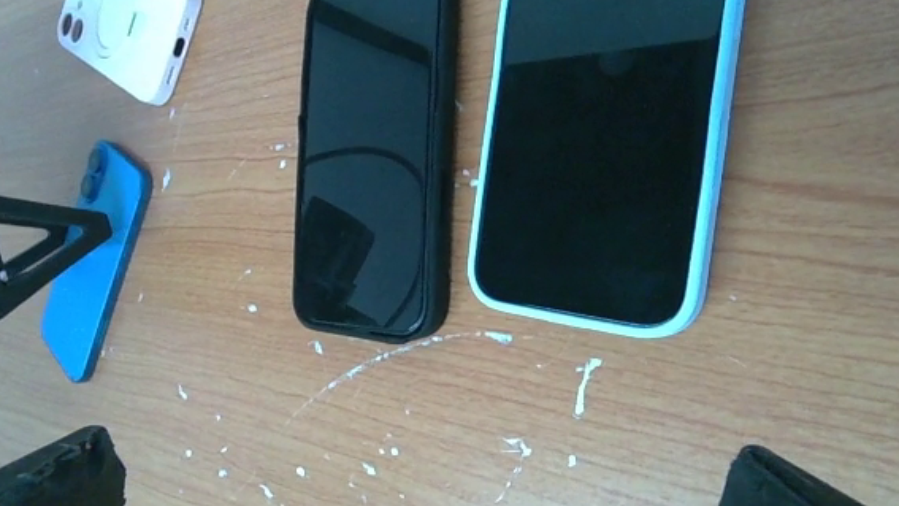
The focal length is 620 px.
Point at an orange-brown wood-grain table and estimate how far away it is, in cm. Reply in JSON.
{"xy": [798, 411], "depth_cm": 16.3}
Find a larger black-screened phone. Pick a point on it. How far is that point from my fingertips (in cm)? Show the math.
Where the fingertips would meet: pixel (425, 460), depth ≈ 9.6 cm
Larger black-screened phone: pixel (608, 94), depth ≈ 18.8 cm
Forward = object depth - fingertip depth = 18.8 - 9.6 = 9.2 cm
Right of the fingertips ≈ 5.7 cm
Down from the fingertips ≈ -8.0 cm
Total distance = √(forward² + right² + down²) = √(9.2² + 5.7² + (-8.0)²) = 13.5 cm
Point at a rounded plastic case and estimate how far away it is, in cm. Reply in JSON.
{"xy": [132, 21], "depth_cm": 36.9}
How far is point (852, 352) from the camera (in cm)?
15.6
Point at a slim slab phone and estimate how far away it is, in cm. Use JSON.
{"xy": [373, 141], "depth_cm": 24.4}
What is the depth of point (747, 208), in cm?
17.3
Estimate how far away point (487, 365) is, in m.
0.220
